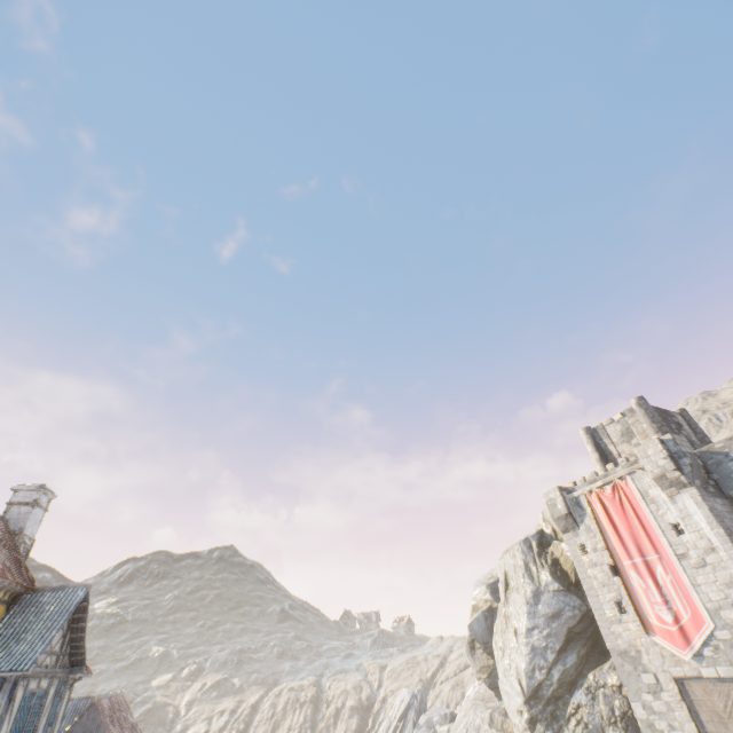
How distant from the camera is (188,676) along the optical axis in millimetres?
64875

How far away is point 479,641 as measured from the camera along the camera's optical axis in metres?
33.5

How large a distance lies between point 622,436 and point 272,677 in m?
71.6

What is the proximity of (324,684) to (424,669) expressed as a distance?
17062mm

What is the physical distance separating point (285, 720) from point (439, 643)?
3748cm

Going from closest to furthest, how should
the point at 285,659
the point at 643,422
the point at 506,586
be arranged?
1. the point at 643,422
2. the point at 506,586
3. the point at 285,659

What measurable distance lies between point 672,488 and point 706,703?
999 cm

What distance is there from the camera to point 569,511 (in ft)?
83.7

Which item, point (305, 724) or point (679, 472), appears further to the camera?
point (305, 724)

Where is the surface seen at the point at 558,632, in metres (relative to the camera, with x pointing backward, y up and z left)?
(-25.28, -18.37, -13.23)

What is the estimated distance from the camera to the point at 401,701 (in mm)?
41031

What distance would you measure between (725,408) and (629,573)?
69.2 m

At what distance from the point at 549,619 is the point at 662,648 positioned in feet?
24.6

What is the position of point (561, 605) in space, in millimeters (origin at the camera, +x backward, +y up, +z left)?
(-25859, -16849, -13778)

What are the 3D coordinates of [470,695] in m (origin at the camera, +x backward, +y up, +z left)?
(-35.19, -31.61, -9.95)

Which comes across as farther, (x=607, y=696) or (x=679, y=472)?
(x=607, y=696)

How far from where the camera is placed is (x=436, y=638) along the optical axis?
7806 cm

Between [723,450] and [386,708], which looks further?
[386,708]

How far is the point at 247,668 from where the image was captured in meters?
68.4

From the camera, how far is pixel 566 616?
25406 mm

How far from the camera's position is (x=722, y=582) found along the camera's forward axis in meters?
18.1

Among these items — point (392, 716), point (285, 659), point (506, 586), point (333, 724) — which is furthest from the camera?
point (285, 659)

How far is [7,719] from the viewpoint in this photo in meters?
12.7
